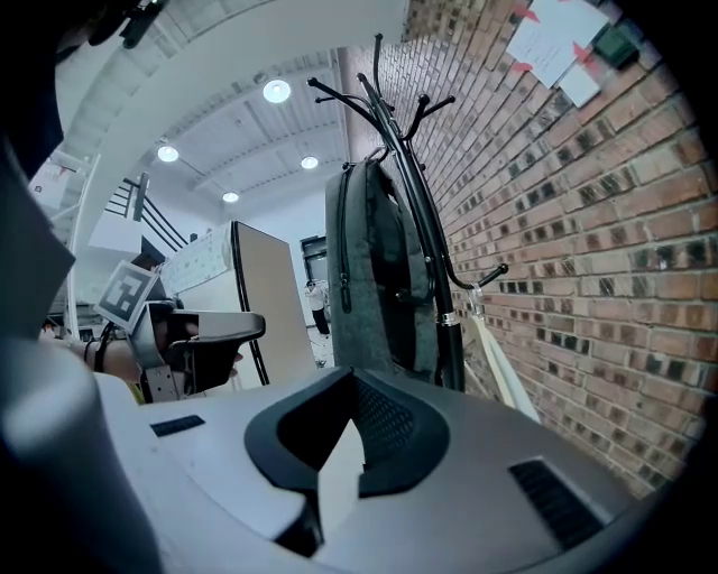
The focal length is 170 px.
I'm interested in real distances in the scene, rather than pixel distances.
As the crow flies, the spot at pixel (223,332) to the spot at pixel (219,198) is 7.061 m.
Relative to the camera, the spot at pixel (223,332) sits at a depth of 0.142 m.
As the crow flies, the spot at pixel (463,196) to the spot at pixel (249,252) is 1.539 m.
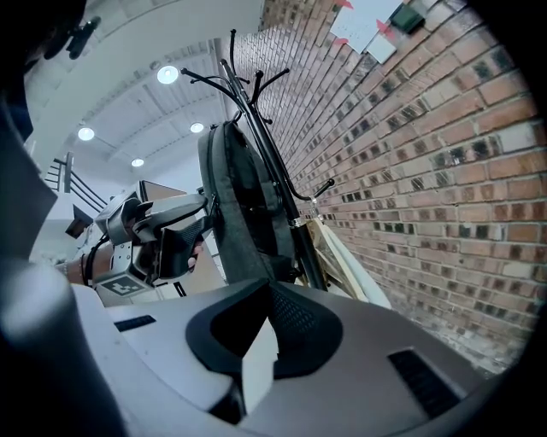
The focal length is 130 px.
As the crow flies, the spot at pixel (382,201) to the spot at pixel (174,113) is 5.564 m.
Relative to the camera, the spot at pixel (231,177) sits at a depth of 0.249 m.
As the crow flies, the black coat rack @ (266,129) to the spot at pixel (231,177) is 0.206 m.
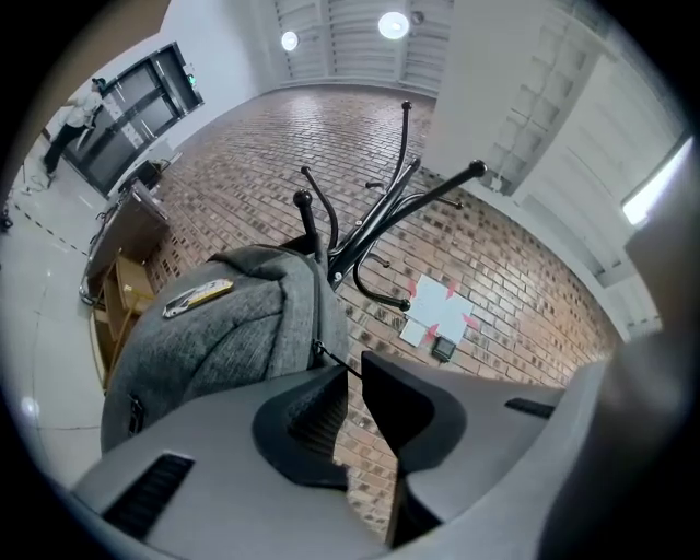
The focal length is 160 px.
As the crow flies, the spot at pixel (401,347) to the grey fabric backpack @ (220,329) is 0.673 m.
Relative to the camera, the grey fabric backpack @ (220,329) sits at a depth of 0.087 m.
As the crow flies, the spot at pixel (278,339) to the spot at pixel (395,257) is 0.754 m.
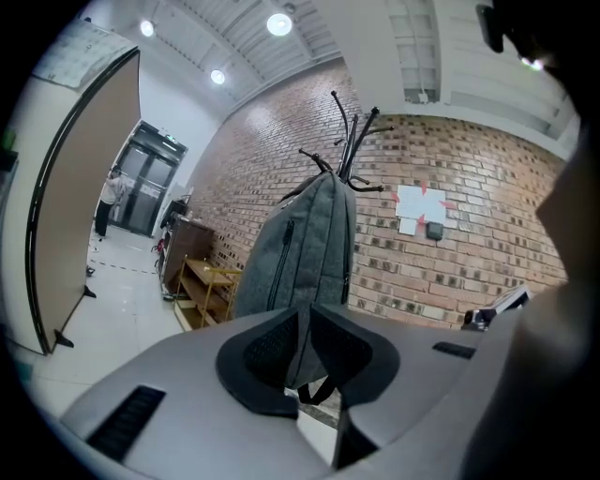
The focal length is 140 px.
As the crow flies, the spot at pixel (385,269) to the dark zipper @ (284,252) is 0.676 m.
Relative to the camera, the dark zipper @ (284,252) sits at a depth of 0.248 m.
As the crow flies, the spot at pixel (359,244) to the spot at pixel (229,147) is 3.243 m.
